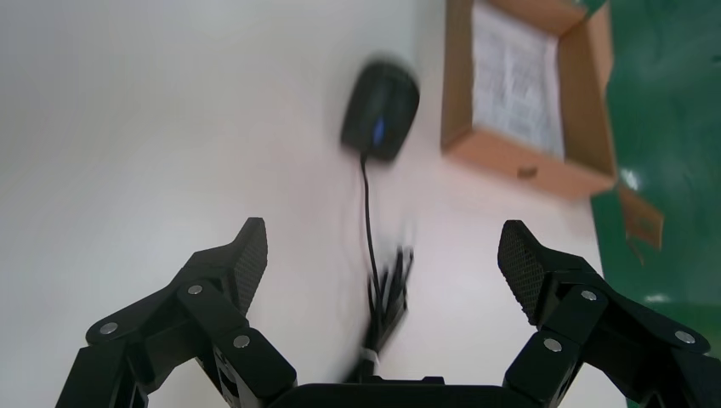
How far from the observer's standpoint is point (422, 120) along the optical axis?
364 mm

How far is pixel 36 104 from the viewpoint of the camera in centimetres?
25.6

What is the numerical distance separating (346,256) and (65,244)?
0.187 metres

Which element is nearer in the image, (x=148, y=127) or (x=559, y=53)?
(x=148, y=127)

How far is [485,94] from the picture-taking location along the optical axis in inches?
15.79

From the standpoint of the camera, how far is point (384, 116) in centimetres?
30.0

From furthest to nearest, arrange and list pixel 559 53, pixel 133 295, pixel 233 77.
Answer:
pixel 559 53, pixel 233 77, pixel 133 295

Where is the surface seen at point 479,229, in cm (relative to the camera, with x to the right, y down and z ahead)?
(11.0, 2.1, 34.7)

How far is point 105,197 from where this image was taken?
25.1 centimetres

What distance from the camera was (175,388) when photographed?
228 mm

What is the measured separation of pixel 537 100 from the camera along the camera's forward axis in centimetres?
42.8

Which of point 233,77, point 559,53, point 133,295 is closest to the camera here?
point 133,295

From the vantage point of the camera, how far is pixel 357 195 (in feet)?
1.028

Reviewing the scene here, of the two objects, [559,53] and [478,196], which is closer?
[478,196]

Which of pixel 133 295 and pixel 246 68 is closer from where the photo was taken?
pixel 133 295

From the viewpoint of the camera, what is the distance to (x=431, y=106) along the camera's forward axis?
37.3cm

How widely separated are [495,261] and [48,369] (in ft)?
1.092

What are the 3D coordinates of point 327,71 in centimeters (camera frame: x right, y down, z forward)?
(-3.2, -12.6, 34.4)

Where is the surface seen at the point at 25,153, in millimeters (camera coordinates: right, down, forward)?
(-224, -36, 244)

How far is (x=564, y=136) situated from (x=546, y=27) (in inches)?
5.81

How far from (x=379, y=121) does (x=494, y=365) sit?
0.223 meters

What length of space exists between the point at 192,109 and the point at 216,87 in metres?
0.028

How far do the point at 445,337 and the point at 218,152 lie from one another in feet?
0.763
